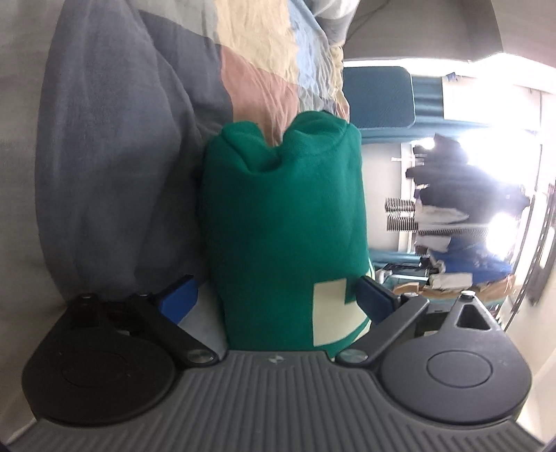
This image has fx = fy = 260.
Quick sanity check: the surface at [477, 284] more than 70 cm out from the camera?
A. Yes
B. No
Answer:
A. Yes
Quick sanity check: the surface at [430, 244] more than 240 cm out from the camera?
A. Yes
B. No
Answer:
B. No
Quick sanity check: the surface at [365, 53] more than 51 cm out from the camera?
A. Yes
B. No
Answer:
A. Yes
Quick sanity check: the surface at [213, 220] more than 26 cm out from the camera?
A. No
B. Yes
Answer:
A. No
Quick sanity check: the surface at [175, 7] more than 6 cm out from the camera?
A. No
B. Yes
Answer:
B. Yes
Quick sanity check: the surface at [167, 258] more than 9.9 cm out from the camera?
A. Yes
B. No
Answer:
A. Yes
